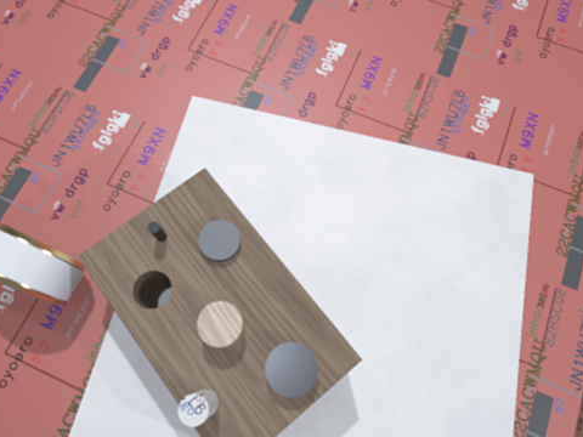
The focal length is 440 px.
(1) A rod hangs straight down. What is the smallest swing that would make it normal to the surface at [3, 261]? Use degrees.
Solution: 17
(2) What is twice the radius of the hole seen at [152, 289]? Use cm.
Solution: 2.7
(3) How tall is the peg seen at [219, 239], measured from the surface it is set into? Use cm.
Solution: 0.7
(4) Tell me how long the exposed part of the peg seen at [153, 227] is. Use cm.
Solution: 2.3
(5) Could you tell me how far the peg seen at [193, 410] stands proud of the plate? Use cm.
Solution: 5.0
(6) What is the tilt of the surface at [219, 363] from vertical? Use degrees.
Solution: 90
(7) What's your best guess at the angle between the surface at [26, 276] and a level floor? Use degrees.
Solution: 40
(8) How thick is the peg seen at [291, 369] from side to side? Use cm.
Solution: 3.3
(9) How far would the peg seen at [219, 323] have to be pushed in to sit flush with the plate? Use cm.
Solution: 2.2
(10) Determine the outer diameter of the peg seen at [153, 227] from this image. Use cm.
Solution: 0.8
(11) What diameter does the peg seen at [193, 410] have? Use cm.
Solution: 1.6
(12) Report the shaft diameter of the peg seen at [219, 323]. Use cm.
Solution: 2.8
